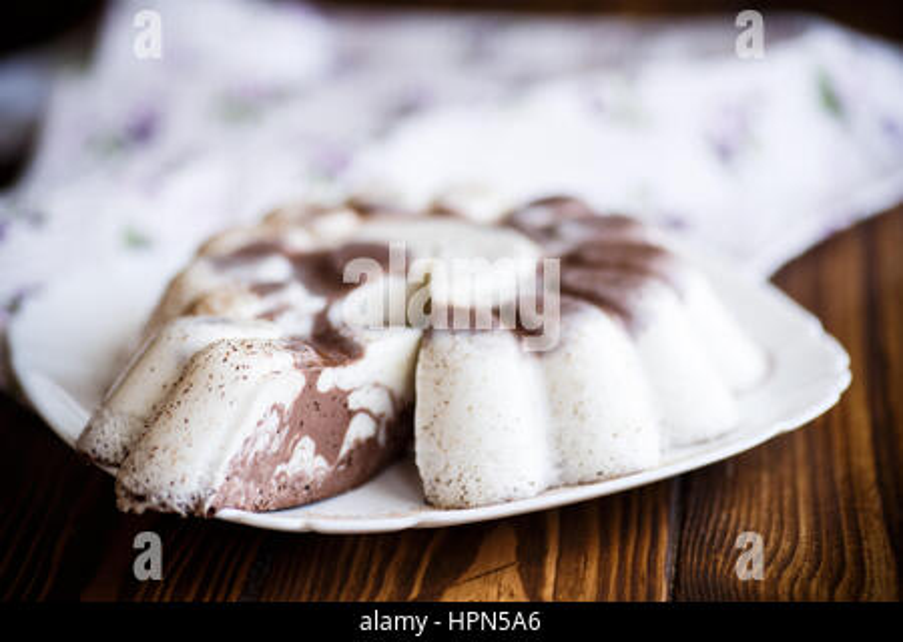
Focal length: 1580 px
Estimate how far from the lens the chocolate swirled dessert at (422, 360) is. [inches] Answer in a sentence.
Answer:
I'd say 19.7 in.
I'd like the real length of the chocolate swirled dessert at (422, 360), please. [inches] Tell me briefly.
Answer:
7.9 in, roughly.
